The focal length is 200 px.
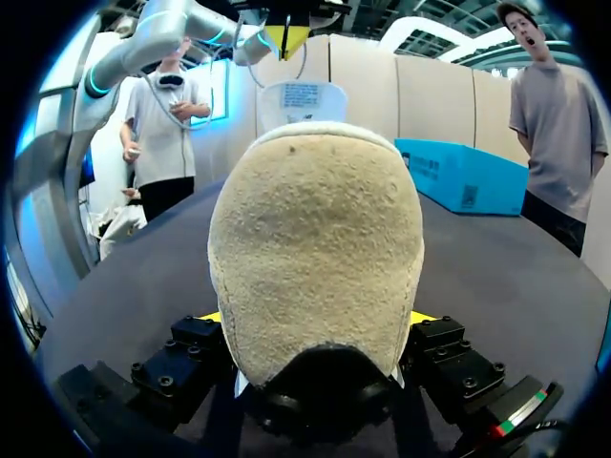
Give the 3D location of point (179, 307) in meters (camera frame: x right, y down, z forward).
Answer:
(-0.122, 0.064, 0.136)

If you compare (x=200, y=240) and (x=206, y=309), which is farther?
(x=200, y=240)

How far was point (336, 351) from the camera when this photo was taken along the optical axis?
1.99 inches

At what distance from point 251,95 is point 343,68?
890mm

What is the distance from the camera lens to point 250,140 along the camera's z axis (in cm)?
170.7

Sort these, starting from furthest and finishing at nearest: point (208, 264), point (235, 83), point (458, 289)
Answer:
point (235, 83)
point (208, 264)
point (458, 289)

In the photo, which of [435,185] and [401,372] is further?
[435,185]

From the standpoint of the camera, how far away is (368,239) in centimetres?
5.5

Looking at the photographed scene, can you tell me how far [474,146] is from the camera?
136.1 cm

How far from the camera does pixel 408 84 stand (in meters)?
1.360

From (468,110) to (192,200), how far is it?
220.7cm

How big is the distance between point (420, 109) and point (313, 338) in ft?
6.762

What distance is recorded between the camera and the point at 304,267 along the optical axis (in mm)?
54

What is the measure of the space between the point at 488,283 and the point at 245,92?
84.32 inches

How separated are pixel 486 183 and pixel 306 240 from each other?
45.9 cm

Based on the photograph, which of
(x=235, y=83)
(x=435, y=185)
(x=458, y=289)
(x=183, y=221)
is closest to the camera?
(x=458, y=289)

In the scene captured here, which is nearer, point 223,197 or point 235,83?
point 223,197

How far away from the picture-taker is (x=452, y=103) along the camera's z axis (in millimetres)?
1271

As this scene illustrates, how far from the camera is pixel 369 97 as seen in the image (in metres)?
1.388

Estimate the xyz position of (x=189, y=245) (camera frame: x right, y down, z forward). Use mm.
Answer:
(-177, 15, 235)

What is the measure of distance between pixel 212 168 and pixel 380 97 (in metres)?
1.729

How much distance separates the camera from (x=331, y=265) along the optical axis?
0.178ft

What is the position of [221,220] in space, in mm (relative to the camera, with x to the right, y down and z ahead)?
(-30, -4, 58)
